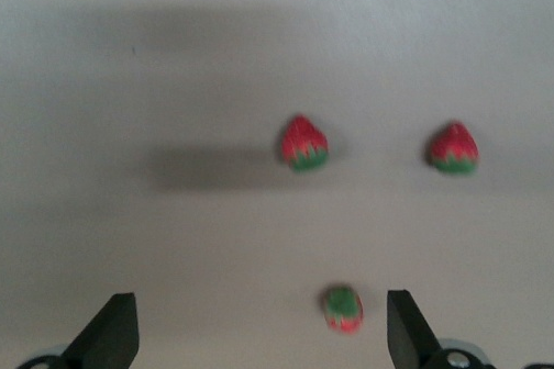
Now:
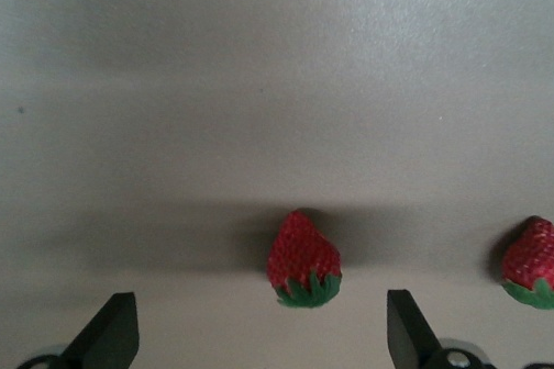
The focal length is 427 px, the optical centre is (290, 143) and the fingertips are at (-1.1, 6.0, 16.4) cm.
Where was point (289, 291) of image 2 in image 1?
[297, 161]
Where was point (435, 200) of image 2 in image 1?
[388, 110]
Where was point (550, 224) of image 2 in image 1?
[460, 122]
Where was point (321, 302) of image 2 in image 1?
[316, 164]
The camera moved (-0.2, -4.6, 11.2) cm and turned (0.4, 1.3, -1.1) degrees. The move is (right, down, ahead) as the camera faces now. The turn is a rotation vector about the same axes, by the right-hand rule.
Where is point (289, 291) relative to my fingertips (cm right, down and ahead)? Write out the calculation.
In image 1: (297, 161)
Lens distortion: small
With the camera's turn undone = (297, 161) rotated by (-0.4, -1.3, 1.1) degrees = (287, 164)
Disparity in y = 164 − 291 = -127 px
Pixels from centre = 164 − 143 = 21 px
Depth = (focal length × move down − pixels from centre × move ahead) / disparity = (427 × (-4.6) − 21 × 11.2) / (-127) = (-1964.2 − 235.2) / (-127) = -2199.4 / (-127) = 17.3 cm
Right of the camera = (x − centre x) × depth / focal length = (289 − 290) × 17.3 / 427 = 0.0 cm
Down from the camera = (y − centre y) × depth / focal length = (291 − 143) × 17.3 / 427 = 6.0 cm
From the fingertips = (right, down, depth) − fingertips = (0.0, 6.0, 17.3) − (-1.1, 6.0, 16.4) = (1.1, 0.0, 0.9) cm
Between the fingers? maybe
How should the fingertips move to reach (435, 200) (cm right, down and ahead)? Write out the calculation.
In image 1: (388, 110)
Lens distortion: small
With the camera's turn undone = (388, 110) rotated by (-0.4, -1.3, 1.1) degrees = (378, 115)
Disparity in y = 115 − 200 = -85 px
Pixels from centre = 115 − 143 = -28 px
Depth = (focal length × move down − pixels from centre × move ahead) / disparity = (427 × (-4.6) − (-28) × 11.2) / (-85) = (-1964.2 − (-313.6)) / (-85) = -1650.6 / (-85) = 19.4 cm
Right of the camera = (x − centre x) × depth / focal length = (435 − 290) × 19.4 / 427 = 6.6 cm
Down from the camera = (y − centre y) × depth / focal length = (200 − 143) × 19.4 / 427 = 2.6 cm
From the fingertips = (right, down, depth) − fingertips = (6.6, 2.6, 19.4) − (-1.1, 6.0, 16.4) = (7.7, -3.4, 3.0) cm
Between the fingers? no
